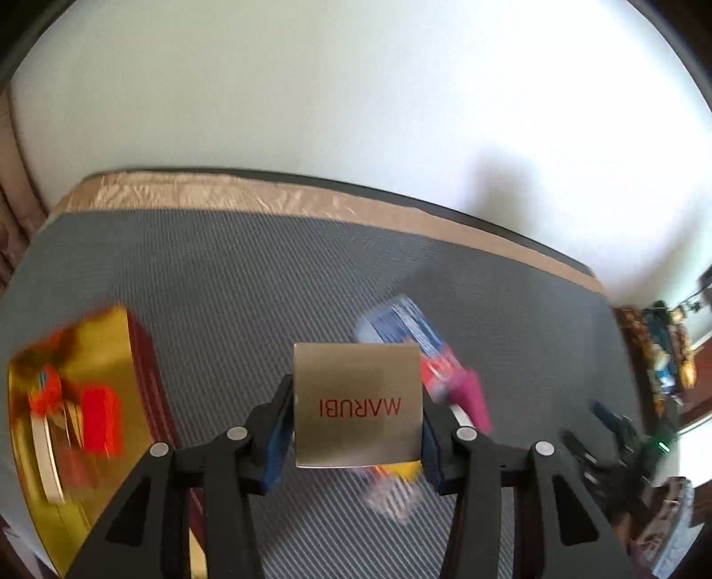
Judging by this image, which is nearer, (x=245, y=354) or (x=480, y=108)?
(x=245, y=354)

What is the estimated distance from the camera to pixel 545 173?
335mm

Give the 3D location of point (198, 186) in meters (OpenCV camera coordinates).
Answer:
(-0.209, -0.160, 0.304)

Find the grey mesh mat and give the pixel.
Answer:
(267,285)

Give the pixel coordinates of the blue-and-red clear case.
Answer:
[410,330]

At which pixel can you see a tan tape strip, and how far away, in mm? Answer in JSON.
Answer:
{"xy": [223, 192], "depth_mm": 308}

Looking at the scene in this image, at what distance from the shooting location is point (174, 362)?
0.194 metres

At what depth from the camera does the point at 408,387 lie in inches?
3.64

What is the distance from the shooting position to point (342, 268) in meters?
0.283

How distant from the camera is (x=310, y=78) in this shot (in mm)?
251

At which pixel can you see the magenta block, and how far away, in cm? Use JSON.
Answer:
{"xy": [472, 397], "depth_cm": 21.1}

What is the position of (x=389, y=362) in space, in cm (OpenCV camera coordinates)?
(1.3, 2.0, 9.4)

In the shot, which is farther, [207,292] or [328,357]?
[207,292]

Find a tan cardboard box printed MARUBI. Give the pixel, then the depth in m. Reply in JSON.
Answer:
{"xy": [358, 403], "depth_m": 0.090}

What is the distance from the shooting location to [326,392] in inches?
3.58

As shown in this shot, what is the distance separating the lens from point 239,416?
189 mm

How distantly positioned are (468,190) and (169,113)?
48.6 centimetres

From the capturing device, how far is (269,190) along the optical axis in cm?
32.8

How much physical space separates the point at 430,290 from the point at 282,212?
19.6 centimetres

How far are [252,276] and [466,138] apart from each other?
341 mm
